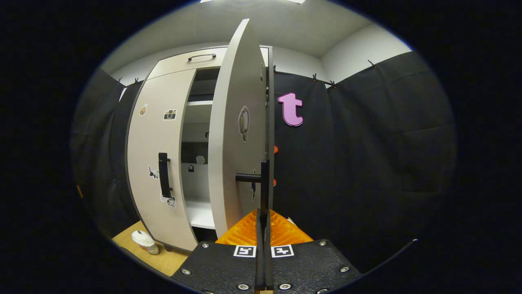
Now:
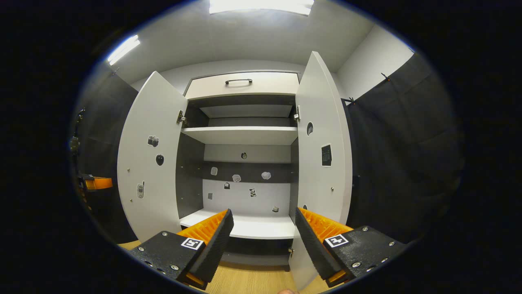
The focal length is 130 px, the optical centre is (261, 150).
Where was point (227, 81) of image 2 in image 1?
[190, 58]
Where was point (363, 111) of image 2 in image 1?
[344, 95]
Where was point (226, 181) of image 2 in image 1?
[190, 163]
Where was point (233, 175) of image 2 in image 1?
[196, 157]
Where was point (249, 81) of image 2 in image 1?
[213, 55]
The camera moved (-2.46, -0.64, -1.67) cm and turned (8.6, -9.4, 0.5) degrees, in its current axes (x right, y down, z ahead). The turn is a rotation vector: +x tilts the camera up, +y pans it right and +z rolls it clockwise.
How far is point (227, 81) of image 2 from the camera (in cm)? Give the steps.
Same point in image 1: (190, 58)
Lens distortion: too large to triangulate
Depth by eye ≈ 15.6 cm
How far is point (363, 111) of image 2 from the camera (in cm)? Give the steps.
Same point in image 1: (344, 95)
Lens distortion: too large to triangulate
Depth by eye ≈ 28.0 cm
